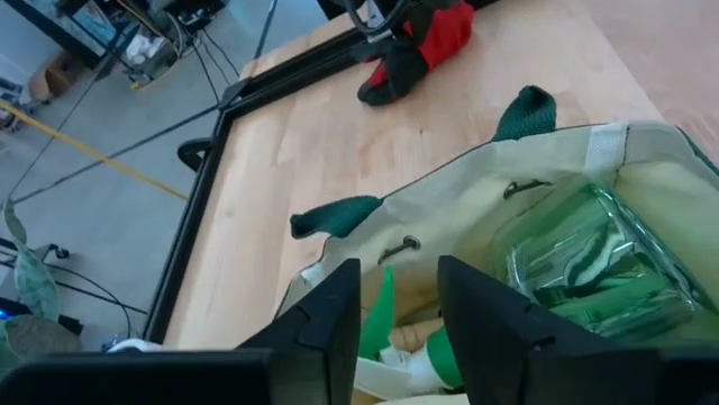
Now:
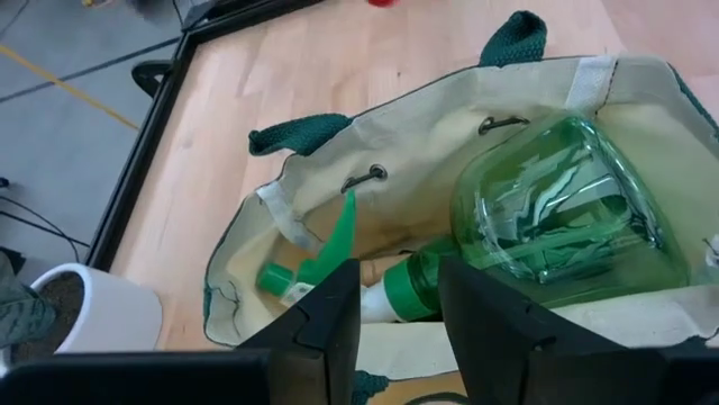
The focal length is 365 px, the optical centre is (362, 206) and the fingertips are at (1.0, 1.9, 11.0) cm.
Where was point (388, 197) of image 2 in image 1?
[422, 263]
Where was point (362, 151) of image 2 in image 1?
[394, 225]
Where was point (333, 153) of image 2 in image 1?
[367, 231]
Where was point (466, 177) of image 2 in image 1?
[497, 242]
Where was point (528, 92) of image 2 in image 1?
[546, 159]
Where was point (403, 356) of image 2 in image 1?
out of view
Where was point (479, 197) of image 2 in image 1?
[511, 263]
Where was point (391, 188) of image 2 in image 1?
[425, 255]
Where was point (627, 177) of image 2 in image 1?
[650, 240]
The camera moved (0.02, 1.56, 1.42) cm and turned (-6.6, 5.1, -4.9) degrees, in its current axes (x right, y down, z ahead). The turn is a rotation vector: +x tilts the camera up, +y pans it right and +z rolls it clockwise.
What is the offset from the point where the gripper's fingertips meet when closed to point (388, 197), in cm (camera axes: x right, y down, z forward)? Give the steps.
Same point in image 1: (422, 263)
Lens distortion: small
With the camera's turn undone = (422, 263) rotated by (6.6, -5.1, 4.9) degrees = (385, 224)
Disparity in y = 224 − 197 = 27 px
Pixels from centre = 224 − 206 = 18 px
Depth = (focal length × move down − pixels from centre × move ahead) / disparity = (365 × 1.56 − 18 × 1.42) / 27 = (569.4 − 25.56) / 27 = 543.84 / 27 = 20.1 cm
Right of the camera = (x − centre x) × depth / focal length = (388 − 362) × 20.1 / 365 = 1.4 cm
Down from the camera = (y − centre y) × depth / focal length = (197 − 206) × 20.1 / 365 = -0.5 cm
From the fingertips = (right, down, depth) − fingertips = (1.4, -0.5, 20.1) − (1.0, 1.9, 11.0) = (0.4, -2.4, 9.1) cm
Between the fingers? no
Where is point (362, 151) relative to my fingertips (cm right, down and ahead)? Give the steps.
Same point in image 1: (394, 225)
Lens distortion: small
With the camera's turn undone = (394, 225) rotated by (6.6, -5.1, 4.9) degrees = (362, 184)
Disparity in y = 184 − 151 = 33 px
Pixels from centre = 184 − 206 = -22 px
Depth = (focal length × move down − pixels from centre × move ahead) / disparity = (365 × 1.56 − (-22) × 1.42) / 33 = (569.4 − (-31.24)) / 33 = 600.64 / 33 = 18.2 cm
Right of the camera = (x − centre x) × depth / focal length = (362 − 362) × 18.2 / 365 = 0.0 cm
Down from the camera = (y − centre y) × depth / focal length = (151 − 206) × 18.2 / 365 = -2.7 cm
From the fingertips = (right, down, depth) − fingertips = (0.0, -2.7, 18.2) − (1.0, 1.9, 11.0) = (-1.0, -4.6, 7.2) cm
Between the fingers? no
